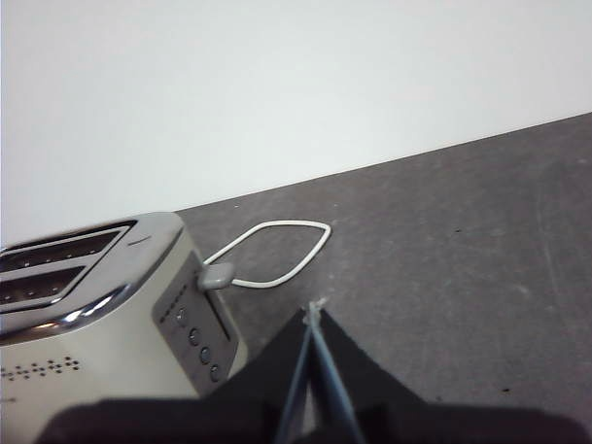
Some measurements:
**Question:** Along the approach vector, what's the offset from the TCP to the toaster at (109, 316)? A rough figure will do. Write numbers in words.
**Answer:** One hundred thirty-one millimetres

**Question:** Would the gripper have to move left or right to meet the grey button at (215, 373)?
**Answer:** Left

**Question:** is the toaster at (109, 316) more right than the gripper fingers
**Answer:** No

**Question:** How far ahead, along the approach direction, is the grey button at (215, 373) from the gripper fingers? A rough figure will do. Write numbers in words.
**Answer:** One hundred eighty-three millimetres

